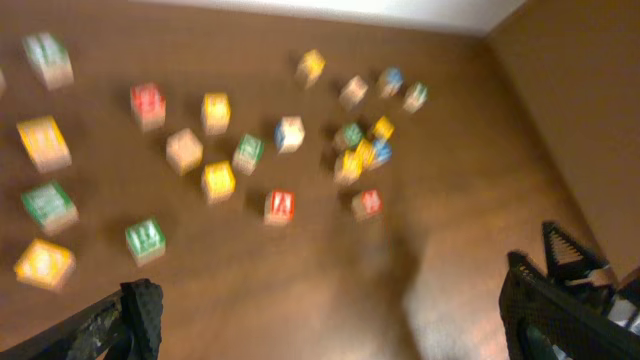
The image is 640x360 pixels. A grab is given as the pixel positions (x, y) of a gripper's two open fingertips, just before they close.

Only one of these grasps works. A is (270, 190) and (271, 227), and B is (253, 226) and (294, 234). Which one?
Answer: A

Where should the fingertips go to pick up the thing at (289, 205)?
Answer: [[252, 202], [298, 209]]

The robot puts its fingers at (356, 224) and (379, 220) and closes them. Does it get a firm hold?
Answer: No

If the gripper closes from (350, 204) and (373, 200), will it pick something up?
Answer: Yes

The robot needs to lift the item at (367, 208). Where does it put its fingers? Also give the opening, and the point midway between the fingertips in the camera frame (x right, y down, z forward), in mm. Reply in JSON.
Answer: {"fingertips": [[355, 190], [370, 220]], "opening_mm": 52, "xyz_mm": [68, 39, 514]}

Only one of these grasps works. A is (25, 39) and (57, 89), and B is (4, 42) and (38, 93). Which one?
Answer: A

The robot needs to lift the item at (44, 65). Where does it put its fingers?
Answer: [[32, 76], [66, 47]]

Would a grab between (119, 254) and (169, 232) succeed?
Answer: Yes

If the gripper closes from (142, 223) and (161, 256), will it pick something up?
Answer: Yes

